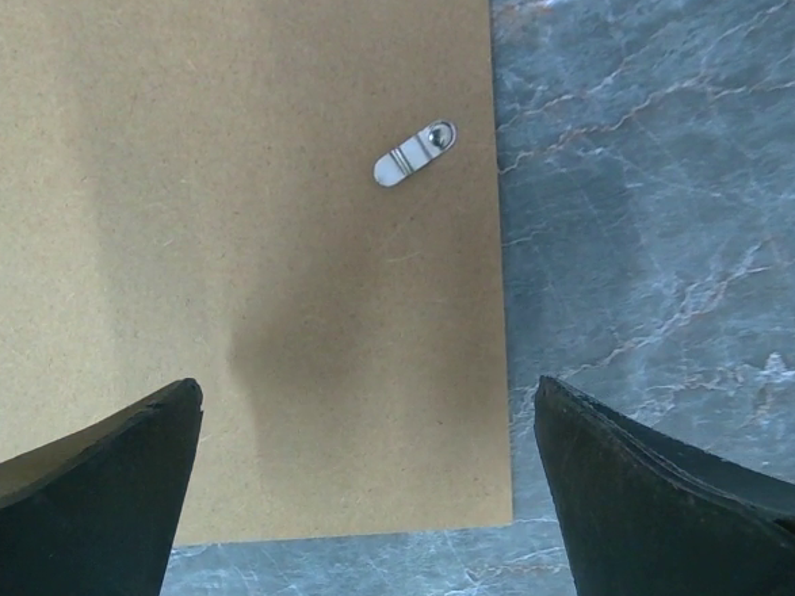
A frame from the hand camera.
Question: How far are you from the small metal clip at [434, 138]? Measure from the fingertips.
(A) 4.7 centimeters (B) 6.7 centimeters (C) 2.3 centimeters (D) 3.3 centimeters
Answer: (B) 6.7 centimeters

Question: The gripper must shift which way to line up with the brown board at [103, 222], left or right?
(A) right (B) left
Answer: (B) left

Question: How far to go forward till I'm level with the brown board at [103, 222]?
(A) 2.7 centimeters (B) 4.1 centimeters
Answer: (B) 4.1 centimeters

